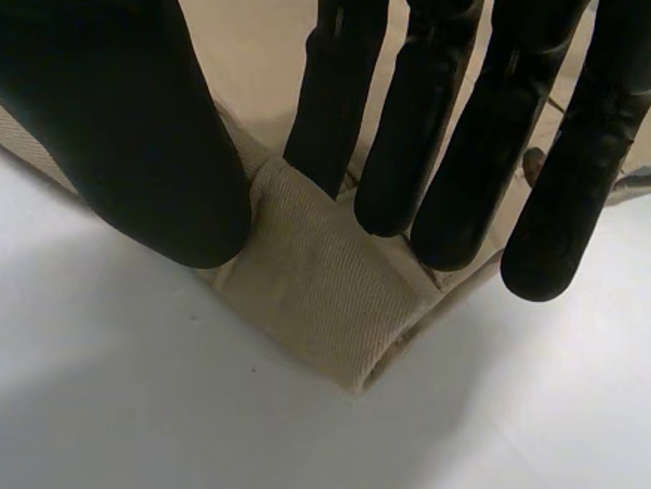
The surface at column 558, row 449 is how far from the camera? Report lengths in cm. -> 25.8cm from the camera.
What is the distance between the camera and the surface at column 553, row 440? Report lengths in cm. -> Roughly 26.0cm.
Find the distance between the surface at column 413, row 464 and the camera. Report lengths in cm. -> The depth is 23.2cm.
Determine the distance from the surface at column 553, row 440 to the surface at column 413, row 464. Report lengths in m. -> They're about 0.075m apart.
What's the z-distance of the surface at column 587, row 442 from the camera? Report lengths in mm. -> Somewhere near 265mm.
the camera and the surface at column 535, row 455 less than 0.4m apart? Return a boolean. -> true
